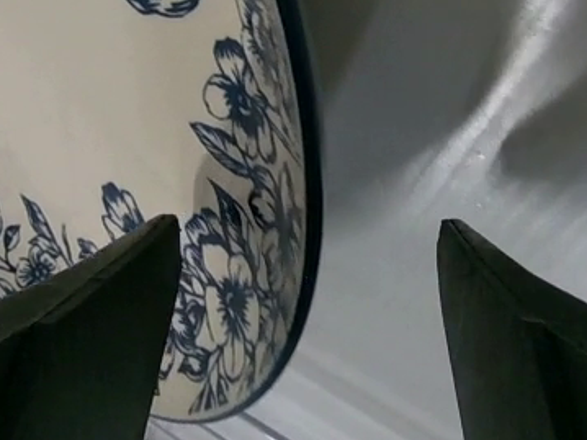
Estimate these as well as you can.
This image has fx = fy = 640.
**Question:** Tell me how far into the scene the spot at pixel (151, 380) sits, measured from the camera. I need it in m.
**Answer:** Roughly 0.133 m.

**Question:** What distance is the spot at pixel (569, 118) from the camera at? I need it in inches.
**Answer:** Roughly 5.2 in.

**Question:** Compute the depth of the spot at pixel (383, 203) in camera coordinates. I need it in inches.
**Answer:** Roughly 7.0 in.

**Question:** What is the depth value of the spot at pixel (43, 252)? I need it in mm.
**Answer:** Roughly 218 mm.

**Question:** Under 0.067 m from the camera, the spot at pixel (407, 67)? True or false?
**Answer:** False.

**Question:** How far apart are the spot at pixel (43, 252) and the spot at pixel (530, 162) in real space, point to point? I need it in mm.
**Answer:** Roughly 157 mm.

